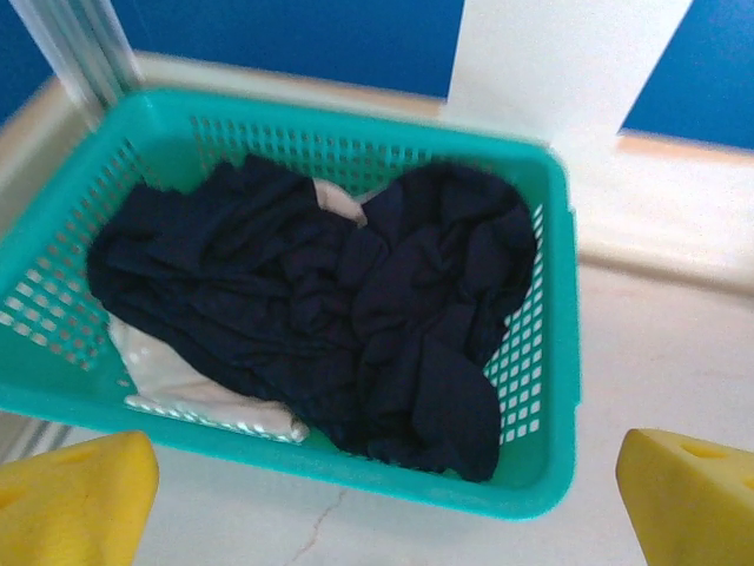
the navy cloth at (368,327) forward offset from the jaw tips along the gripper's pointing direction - 0.20 m
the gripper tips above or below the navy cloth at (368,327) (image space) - below
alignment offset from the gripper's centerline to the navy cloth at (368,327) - left: 0.01 m; down: 0.09 m
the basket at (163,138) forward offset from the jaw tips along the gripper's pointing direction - 0.32 m
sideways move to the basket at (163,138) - left: 0.18 m
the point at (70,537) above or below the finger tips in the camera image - below
